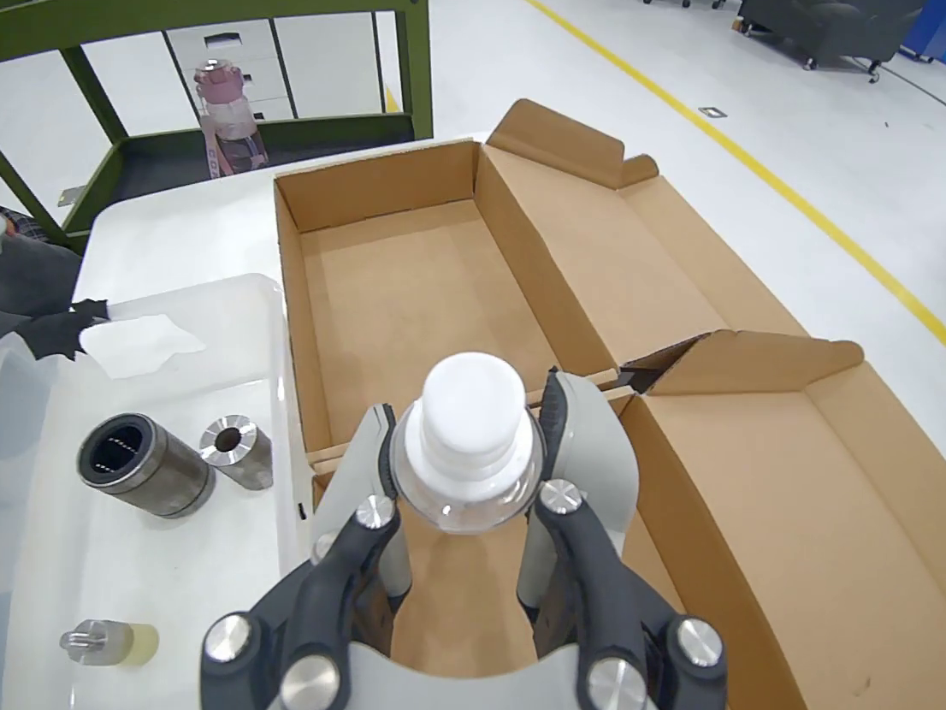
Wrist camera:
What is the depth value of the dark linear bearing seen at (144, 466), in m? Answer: Approximately 0.241m
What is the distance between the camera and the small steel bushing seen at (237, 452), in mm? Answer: Approximately 266mm
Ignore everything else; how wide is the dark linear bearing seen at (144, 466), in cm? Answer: Approximately 5.3cm
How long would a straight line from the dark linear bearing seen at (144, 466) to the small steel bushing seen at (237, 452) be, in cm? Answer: Approximately 5.1cm
